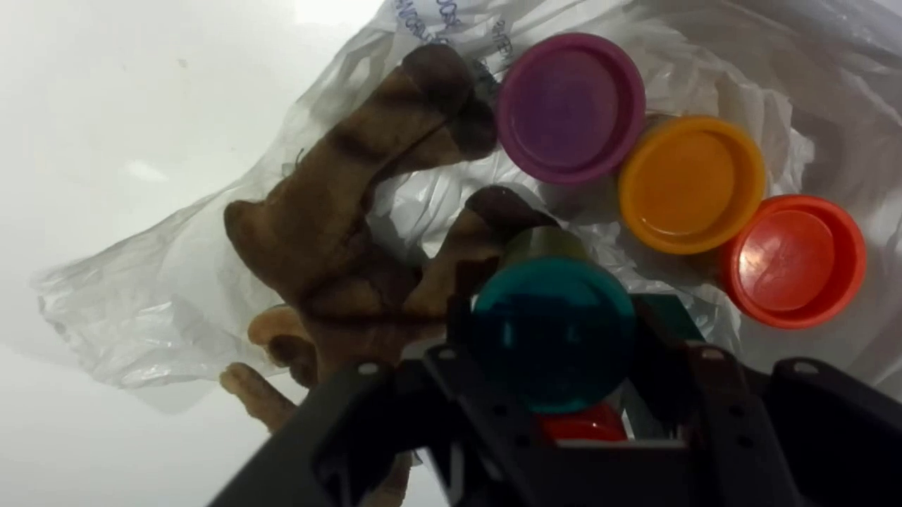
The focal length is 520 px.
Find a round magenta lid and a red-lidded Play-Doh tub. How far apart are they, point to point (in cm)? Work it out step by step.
Round magenta lid: pixel (571, 99), depth ~ 18.1 cm
Red-lidded Play-Doh tub: pixel (793, 263), depth ~ 20.0 cm
Gap in the image plane ~ 10.7 cm
Depth gap = 20.0 - 18.1 = 1.9 cm
Straight-line distance = sqrt(gap in the image plane**2 + depth gap**2) = sqrt(10.7**2 + 1.9**2) = 10.9 cm
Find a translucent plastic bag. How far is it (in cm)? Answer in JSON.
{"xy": [781, 65], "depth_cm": 19.1}
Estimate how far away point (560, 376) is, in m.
0.160
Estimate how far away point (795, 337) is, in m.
0.256
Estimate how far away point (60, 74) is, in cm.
23.8
